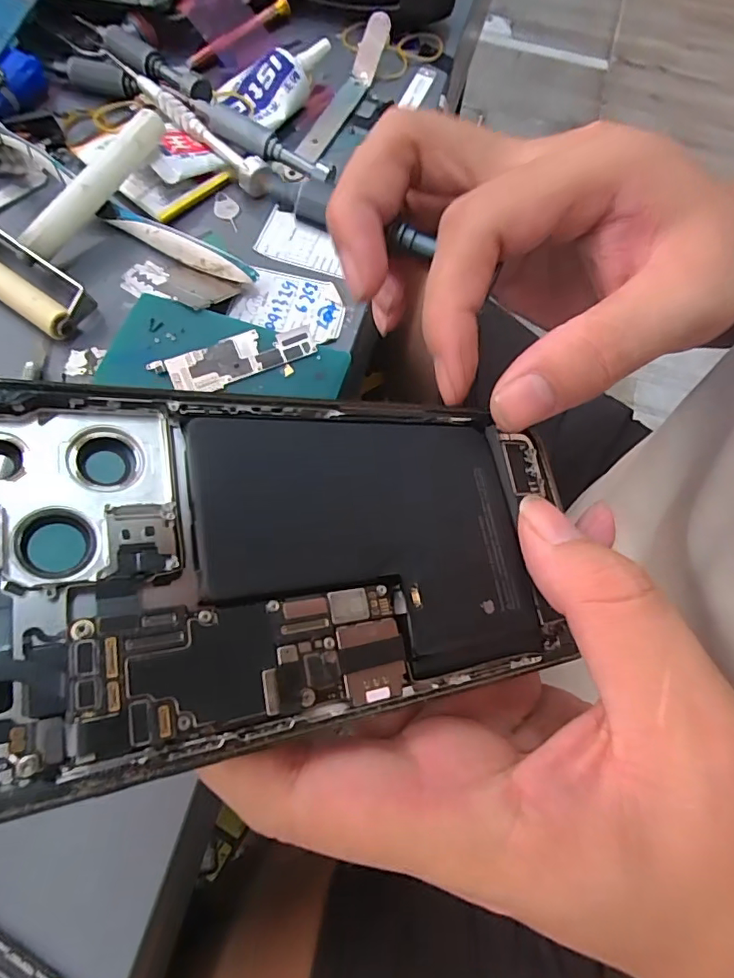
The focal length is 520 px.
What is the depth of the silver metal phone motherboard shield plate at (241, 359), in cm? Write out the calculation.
Edges: (151, 371), (308, 329)
Real span ≈ 7.5 cm
Span in pixels = sqrt((308 - 151)^2 + (371 - 329)^2) = 163 px
Distance = focal length * real span / span in pixels = 520 * 7.5 / 163 = 23.9 cm
